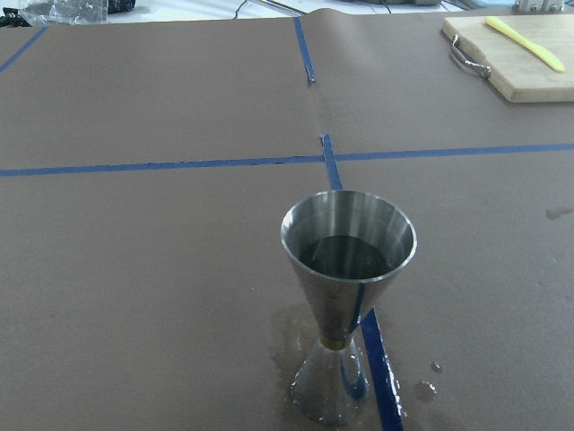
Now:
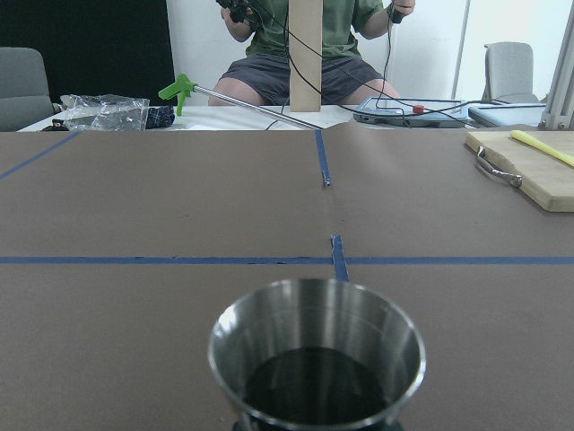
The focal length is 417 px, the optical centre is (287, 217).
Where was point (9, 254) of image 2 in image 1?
[27, 167]
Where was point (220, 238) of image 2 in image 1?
[220, 141]
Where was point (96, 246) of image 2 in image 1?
[107, 155]
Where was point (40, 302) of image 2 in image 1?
[75, 209]
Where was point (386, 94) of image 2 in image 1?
out of view
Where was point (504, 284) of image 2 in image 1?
[467, 172]
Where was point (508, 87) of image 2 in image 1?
out of view
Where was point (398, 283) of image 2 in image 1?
[381, 175]
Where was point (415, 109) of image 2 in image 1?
out of view
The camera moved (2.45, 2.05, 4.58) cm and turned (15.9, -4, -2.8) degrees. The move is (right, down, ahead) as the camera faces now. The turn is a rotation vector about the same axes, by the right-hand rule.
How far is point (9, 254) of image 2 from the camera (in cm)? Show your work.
Match in image 1: (27, 167)
Lens distortion: small
Corrected for the turn = (27, 167) rotated by (-15.9, 4, 2.8) degrees = (65, 272)
Parallax in x = 65 - 9 = 56 px
Pixels from centre = 65 - 287 = -222 px
Depth = (focal length * move right - pixels from centre * move ahead) / parallax = (417 * 2.45 - (-222) * 4.58) / 56 = (1021.65 - (-1016.76)) / 56 = 2038.41 / 56 = 36.4 cm
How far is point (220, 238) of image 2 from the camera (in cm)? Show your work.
Match in image 1: (220, 141)
Lens distortion: small
Corrected for the turn = (220, 141) rotated by (-15.9, 4, 2.8) degrees = (251, 255)
Parallax in x = 251 - 220 = 31 px
Pixels from centre = 251 - 287 = -36 px
Depth = (focal length * move right - pixels from centre * move ahead) / parallax = (417 * 2.45 - (-36) * 4.58) / 31 = (1021.65 - (-164.88)) / 31 = 1186.53 / 31 = 38.3 cm
